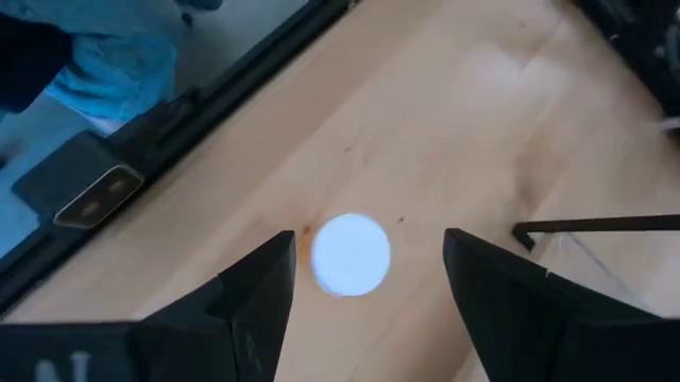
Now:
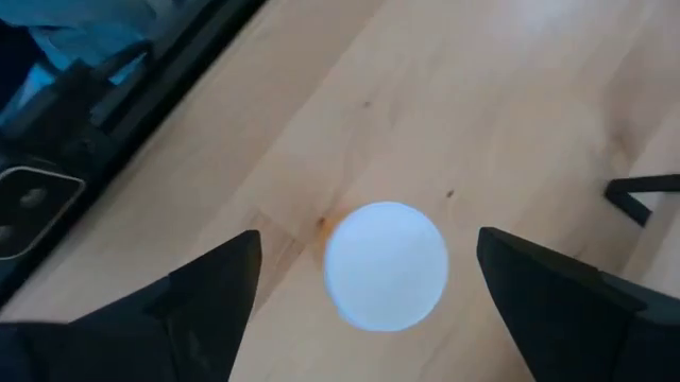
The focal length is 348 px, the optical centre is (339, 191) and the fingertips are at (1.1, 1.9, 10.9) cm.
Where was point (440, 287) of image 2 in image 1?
[384, 272]
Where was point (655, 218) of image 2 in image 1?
[536, 248]
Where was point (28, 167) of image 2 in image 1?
[123, 166]
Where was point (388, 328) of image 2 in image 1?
[350, 293]
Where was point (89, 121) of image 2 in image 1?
[151, 137]
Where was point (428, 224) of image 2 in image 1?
[383, 236]
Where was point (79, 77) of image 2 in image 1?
[162, 109]
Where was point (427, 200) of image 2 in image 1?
[385, 220]
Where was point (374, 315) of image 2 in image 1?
[342, 285]
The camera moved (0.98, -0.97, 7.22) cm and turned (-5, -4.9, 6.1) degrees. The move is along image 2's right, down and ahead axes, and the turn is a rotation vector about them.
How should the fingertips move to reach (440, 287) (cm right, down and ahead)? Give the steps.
In image 1: (384, 272)
Lens distortion: small
Without the rotation = (384, 272) rotated by (5, 4.9, -6.1) degrees = (420, 235)
Shift in y = 235 - 287 = -52 px
Pixels from centre = 235 - 191 = 44 px
Depth = (focal length * move down - pixels from centre * move ahead) / shift = (348 * (-0.97) - 44 * 7.22) / (-52) = (-337.56 - 317.68) / (-52) = -655.24 / (-52) = 12.6 cm
Right of the camera = (x - centre x) * depth / focal length = (440 - 339) * 12.6 / 348 = 3.7 cm
Down from the camera = (y - centre y) * depth / focal length = (287 - 191) * 12.6 / 348 = 3.5 cm
Offset = (right, down, depth) - fingertips = (3.7, 3.5, 12.6) - (1.1, 1.9, 10.9) = (2.6, 1.6, 1.7) cm
Is that point where the fingertips would close? no
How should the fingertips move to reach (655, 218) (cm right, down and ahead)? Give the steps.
In image 1: (536, 248)
Lens distortion: small
Without the rotation = (536, 248) rotated by (5, 4.9, -6.1) degrees = (579, 196)
Shift in x = 579 - 655 = -76 px
Pixels from centre = 579 - 339 = 240 px
Depth = (focal length * move right - pixels from centre * move ahead) / shift = (348 * 0.98 - 240 * 7.22) / (-76) = (341.04 - 1732.8) / (-76) = -1391.76 / (-76) = 18.3 cm
Right of the camera ≈ 16.8 cm
Down from the camera ≈ 1.4 cm
Offset = (right, down, depth) - fingertips = (16.8, 1.4, 18.3) - (1.1, 1.9, 10.9) = (15.7, -0.5, 7.4) cm
Is that point where the fingertips would close? no
